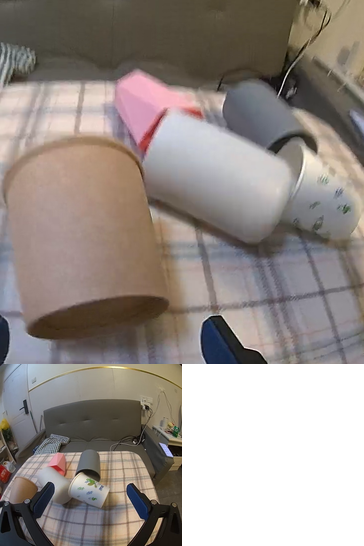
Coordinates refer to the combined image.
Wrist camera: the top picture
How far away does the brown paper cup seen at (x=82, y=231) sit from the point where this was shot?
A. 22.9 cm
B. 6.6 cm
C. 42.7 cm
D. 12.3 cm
D
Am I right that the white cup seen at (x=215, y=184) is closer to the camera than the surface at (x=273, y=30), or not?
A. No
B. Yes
B
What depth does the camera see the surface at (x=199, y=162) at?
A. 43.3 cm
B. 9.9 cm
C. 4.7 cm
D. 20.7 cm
D
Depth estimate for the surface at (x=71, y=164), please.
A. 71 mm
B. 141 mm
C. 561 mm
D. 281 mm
B
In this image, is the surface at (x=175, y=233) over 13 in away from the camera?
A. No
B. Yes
A
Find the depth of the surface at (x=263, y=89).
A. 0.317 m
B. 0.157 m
A
